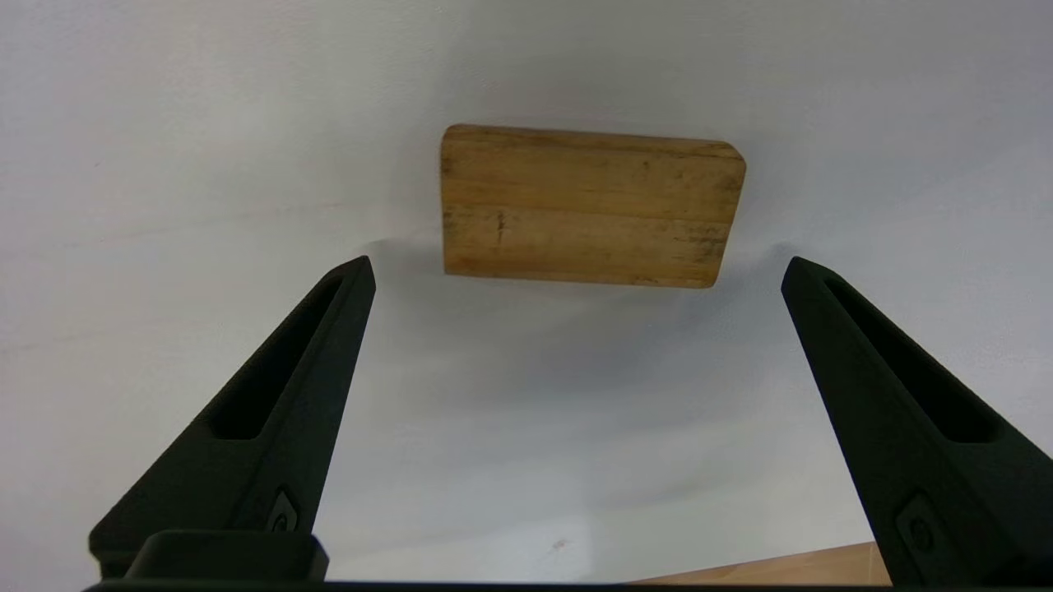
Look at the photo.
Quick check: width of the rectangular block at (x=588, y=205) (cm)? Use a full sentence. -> To grasp the rectangular block at (x=588, y=205), the gripper must open about 3.3 cm.
